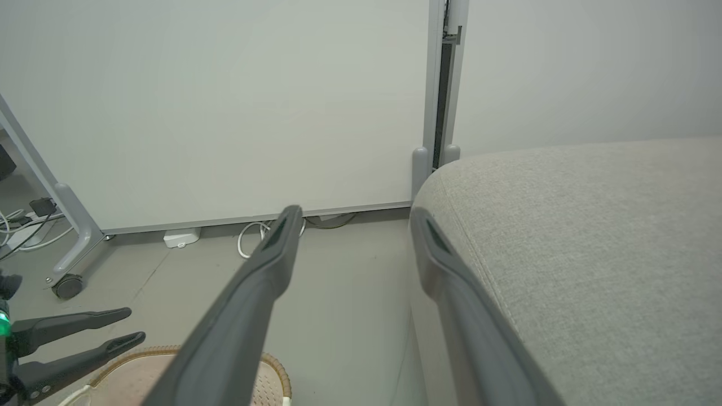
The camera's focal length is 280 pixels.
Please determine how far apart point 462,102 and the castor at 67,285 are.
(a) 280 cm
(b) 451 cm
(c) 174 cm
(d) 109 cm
d
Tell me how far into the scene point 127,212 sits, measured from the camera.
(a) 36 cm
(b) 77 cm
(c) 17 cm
b
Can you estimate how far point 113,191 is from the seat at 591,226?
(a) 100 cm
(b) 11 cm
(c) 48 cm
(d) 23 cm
a
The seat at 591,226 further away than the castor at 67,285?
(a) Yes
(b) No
b
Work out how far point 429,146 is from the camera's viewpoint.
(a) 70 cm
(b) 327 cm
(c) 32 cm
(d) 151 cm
a
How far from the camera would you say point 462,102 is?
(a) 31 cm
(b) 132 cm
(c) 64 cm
c
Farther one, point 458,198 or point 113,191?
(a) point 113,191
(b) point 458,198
a
